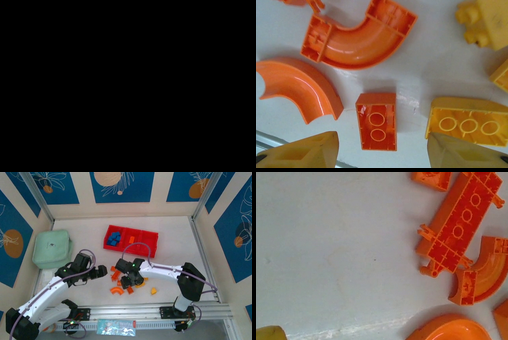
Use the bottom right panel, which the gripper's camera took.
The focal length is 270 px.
the orange arch at (448,339) depth estimate (centimetres) ... 23.7
the orange arch at (448,339) L/R ... right
